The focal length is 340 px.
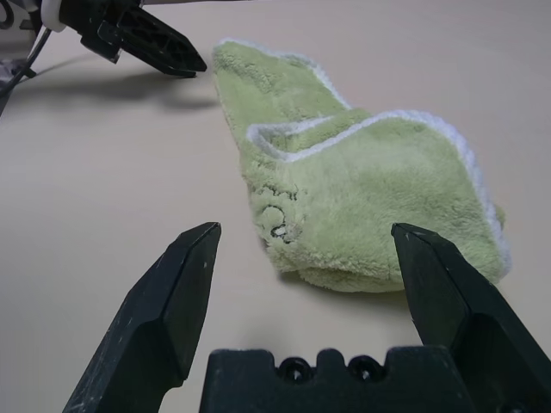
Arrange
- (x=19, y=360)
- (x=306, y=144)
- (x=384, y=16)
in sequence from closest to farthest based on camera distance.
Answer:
(x=19, y=360) < (x=306, y=144) < (x=384, y=16)

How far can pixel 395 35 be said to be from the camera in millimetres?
496

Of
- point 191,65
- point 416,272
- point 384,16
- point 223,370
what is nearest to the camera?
point 223,370

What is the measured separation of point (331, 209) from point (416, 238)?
78 mm

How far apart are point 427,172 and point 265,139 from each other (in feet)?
0.375

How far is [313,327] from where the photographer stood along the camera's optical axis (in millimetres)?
171

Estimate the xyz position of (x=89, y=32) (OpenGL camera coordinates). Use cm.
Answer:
(-16.8, 15.9, -31.0)

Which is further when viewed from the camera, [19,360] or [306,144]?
[306,144]

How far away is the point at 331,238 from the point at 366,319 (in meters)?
0.046

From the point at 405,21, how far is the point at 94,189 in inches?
21.49

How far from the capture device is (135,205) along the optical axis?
0.223 metres

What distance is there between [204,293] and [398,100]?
312 mm

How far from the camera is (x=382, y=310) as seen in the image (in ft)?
0.595

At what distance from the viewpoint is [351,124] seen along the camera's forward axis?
24.3 cm

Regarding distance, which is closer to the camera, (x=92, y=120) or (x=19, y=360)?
(x=19, y=360)

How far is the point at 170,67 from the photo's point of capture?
0.344 m

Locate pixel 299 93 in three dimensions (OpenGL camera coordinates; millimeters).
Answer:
(25, 106, -323)

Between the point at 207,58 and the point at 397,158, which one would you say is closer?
the point at 397,158

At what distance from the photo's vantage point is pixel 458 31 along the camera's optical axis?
20.98 inches

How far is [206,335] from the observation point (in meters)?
0.165

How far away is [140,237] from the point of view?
205 mm

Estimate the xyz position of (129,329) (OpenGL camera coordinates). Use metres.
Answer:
(-0.031, -0.027, -0.073)
